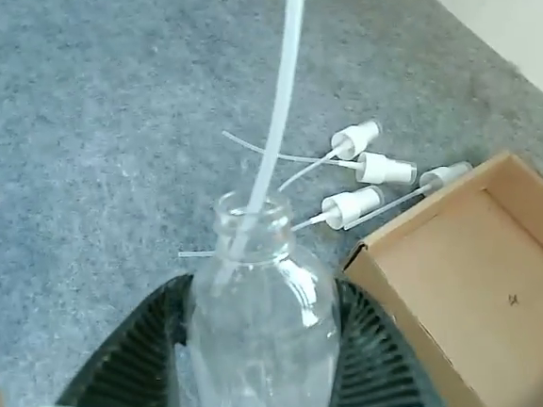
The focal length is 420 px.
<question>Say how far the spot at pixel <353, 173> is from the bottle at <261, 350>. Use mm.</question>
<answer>Estimated: 231 millimeters.</answer>
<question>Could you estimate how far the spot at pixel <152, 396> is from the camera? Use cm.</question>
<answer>The depth is 8.4 centimeters.</answer>
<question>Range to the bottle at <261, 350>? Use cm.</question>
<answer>Around 11.8 centimeters.</answer>
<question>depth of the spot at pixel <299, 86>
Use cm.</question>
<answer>37.0 centimeters or so.</answer>
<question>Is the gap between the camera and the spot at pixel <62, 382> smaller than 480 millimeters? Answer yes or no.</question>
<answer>Yes</answer>
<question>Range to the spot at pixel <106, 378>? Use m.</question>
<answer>I'd estimate 0.084 meters.</answer>
